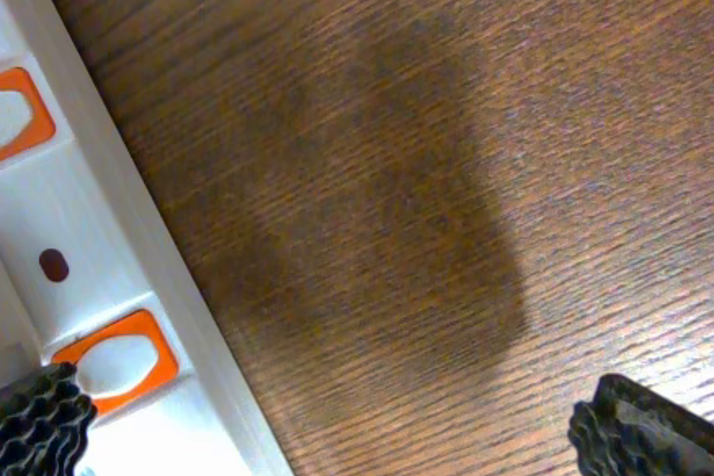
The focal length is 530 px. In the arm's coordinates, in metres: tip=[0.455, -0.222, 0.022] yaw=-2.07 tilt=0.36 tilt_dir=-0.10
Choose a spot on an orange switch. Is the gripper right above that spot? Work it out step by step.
Orange switch: pixel (123, 359)
Where the gripper would land: (357, 339)
Gap right in the picture ≈ -0.045 m
Gap up in the picture ≈ 0.002 m
Picture right, in the arm's axes = (cos(yaw), sin(yaw)) = (cos(-2.07), sin(-2.07)) = (-0.479, -0.878)
Picture up, in the arm's axes = (-sin(yaw), cos(yaw)) = (0.878, -0.479)
Move = gap right * picture right + gap up * picture up = -0.045 * (-0.479, -0.878) + 0.002 * (0.878, -0.479) = (0.023, 0.039) m
New position = tip + move = (0.455, -0.222) + (0.023, 0.039) = (0.478, -0.183) m
Distance to move = sqrt(0.023^2 + 0.039^2) = 0.045 m
Lined up (within 0.02 m)? 0.045 >= 0.02, so no
